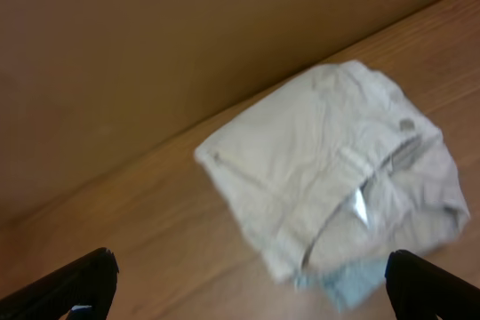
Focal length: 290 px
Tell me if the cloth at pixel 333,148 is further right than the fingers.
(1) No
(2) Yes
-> 2
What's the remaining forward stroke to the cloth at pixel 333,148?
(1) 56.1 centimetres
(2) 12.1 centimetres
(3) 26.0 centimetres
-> 3
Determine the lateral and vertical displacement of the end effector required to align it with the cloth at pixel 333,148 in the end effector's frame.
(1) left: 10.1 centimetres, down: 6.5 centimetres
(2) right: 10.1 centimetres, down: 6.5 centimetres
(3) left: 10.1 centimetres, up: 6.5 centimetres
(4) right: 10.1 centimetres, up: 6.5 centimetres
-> 2
